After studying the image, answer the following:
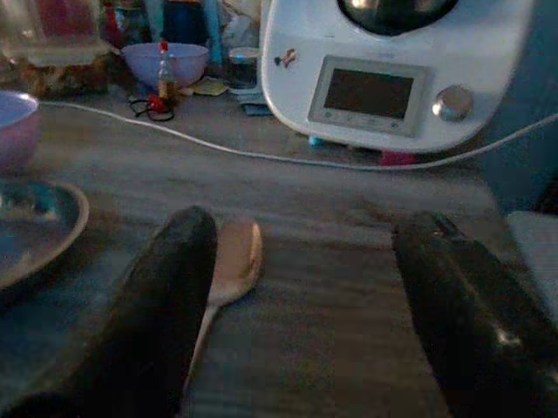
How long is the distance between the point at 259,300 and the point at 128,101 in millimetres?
422

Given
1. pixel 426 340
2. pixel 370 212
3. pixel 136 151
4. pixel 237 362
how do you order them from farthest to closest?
pixel 136 151 > pixel 370 212 > pixel 237 362 > pixel 426 340

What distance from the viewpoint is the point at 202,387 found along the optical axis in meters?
0.159

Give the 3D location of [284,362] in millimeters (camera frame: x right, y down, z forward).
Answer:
(3, 78, 171)

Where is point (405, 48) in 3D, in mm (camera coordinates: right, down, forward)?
(138, -168, 379)

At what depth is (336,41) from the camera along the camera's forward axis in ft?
1.329

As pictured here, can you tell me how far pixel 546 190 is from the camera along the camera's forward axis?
617mm

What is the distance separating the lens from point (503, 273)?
2.61 inches

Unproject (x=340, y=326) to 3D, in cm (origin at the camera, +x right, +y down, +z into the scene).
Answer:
(3.3, 6.6, 19.0)

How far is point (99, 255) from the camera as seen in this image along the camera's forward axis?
23.5cm

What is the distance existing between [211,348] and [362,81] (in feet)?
1.060

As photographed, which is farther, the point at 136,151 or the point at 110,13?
the point at 110,13

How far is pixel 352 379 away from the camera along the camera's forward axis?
16.4 centimetres

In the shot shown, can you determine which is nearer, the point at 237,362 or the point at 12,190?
the point at 237,362

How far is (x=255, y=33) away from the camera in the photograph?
1.957 ft

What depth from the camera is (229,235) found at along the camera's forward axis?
242 mm

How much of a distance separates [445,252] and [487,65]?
35.9 cm

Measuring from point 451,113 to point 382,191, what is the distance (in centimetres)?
11.3

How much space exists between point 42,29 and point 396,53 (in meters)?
0.541

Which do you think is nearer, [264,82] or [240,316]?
[240,316]

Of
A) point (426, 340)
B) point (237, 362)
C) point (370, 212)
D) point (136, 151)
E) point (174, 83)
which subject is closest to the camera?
point (426, 340)

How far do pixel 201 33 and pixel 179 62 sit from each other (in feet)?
0.455

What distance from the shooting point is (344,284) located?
0.716 ft
